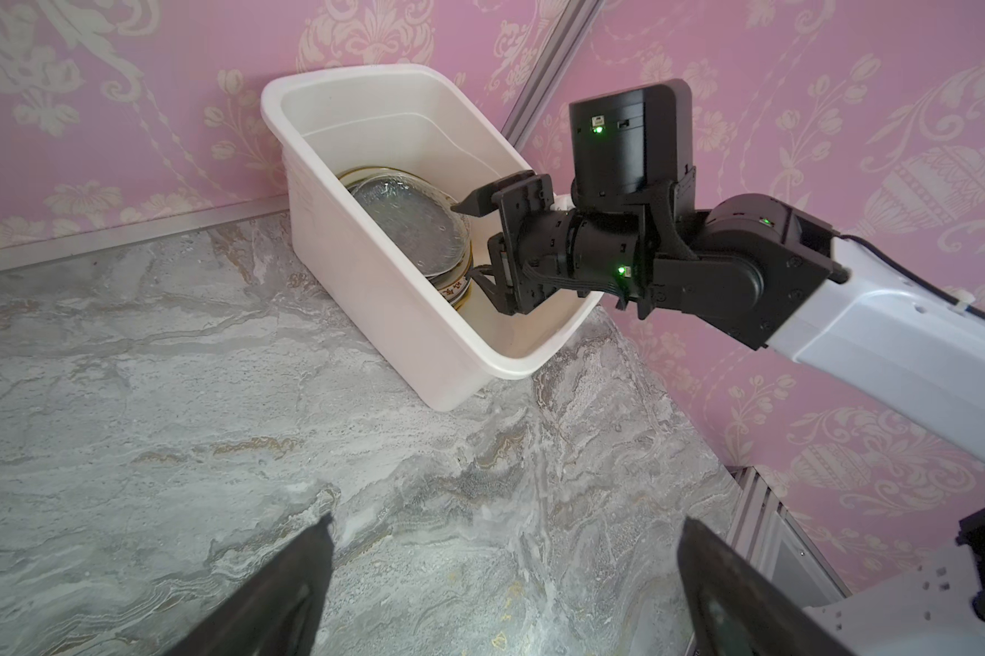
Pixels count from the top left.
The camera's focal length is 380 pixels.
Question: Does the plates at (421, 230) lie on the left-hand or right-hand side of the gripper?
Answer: left

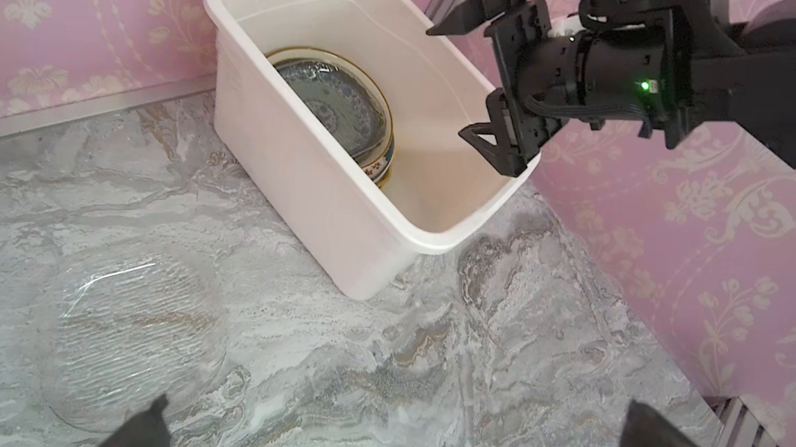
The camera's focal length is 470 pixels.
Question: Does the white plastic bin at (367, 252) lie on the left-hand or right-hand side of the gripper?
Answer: left

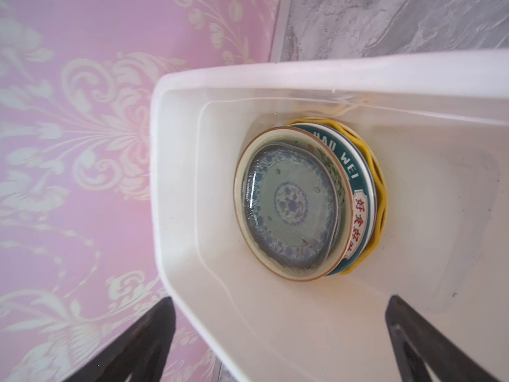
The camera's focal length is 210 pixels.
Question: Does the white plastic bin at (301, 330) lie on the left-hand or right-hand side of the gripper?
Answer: right

